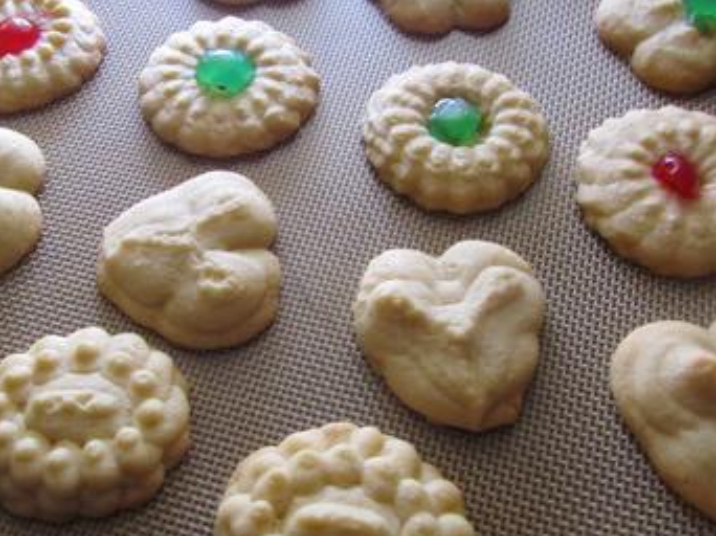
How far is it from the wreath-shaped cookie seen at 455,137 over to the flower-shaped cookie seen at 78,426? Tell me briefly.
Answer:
roughly 11.4 centimetres
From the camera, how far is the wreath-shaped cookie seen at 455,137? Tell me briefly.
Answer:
Depth: 35.4 centimetres.
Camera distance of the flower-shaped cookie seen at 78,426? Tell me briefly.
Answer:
About 31.2 centimetres.
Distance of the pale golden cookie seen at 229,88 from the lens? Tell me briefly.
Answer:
It's roughly 36.5 centimetres from the lens.
